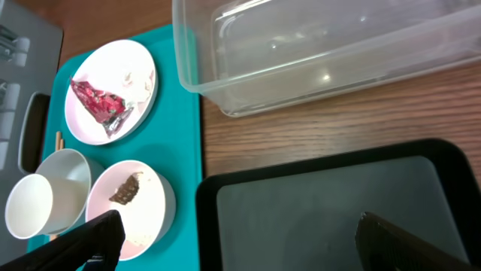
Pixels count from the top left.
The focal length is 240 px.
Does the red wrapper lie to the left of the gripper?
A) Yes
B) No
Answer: A
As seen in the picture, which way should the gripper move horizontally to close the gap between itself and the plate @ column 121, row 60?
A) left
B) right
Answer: A
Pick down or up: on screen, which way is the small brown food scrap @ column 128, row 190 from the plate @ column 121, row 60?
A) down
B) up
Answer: A
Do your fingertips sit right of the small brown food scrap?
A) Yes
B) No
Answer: A
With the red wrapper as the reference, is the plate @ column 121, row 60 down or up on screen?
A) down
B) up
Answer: B
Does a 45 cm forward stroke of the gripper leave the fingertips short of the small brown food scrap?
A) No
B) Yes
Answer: A
